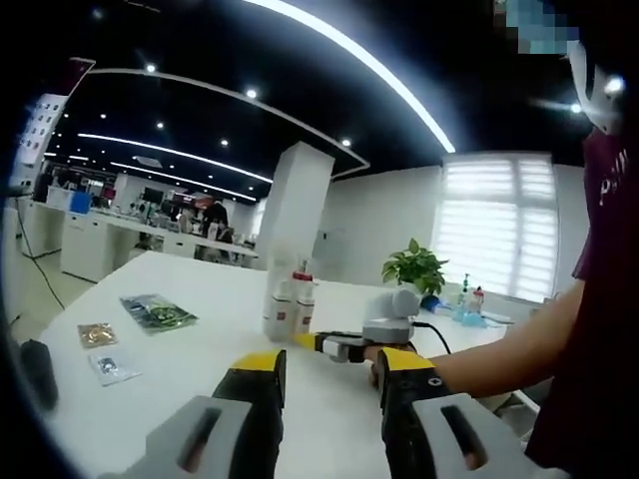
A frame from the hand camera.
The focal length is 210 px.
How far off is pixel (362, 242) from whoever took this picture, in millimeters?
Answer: Approximately 3173 mm.
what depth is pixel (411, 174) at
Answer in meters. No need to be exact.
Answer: 2.77 m or so.
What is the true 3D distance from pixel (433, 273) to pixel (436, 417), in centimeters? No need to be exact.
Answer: My estimate is 113 cm.
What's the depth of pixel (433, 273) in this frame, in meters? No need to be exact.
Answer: 1.04 m or so.
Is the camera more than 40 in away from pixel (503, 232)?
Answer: yes
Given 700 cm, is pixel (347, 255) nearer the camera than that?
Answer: yes
